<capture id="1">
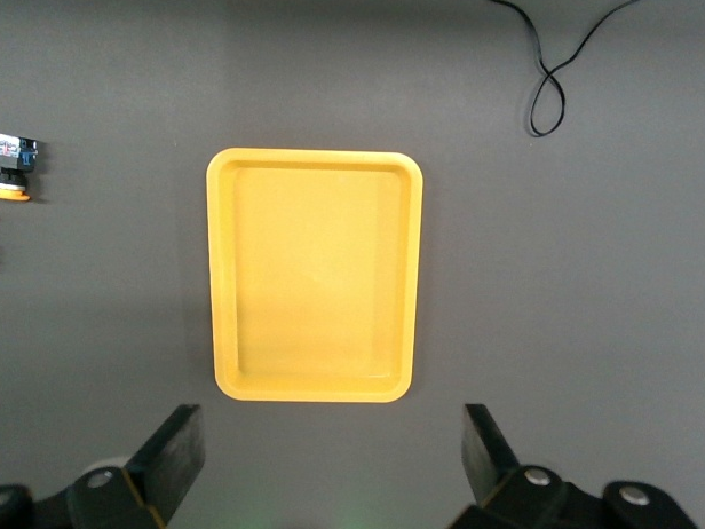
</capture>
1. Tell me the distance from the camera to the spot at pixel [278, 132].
56cm.
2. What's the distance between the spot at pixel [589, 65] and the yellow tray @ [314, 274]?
44cm.
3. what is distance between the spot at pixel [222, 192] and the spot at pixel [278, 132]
10cm.
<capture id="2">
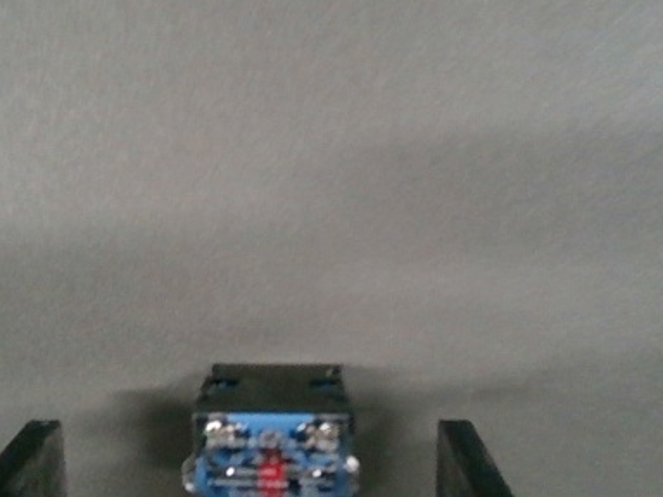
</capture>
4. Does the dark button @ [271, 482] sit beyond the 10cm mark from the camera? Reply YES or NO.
YES.
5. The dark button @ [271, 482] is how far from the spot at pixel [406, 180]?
7cm.
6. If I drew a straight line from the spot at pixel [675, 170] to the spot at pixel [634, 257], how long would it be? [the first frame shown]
12cm.
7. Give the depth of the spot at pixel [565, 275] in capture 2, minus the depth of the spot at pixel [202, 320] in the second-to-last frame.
-44cm.
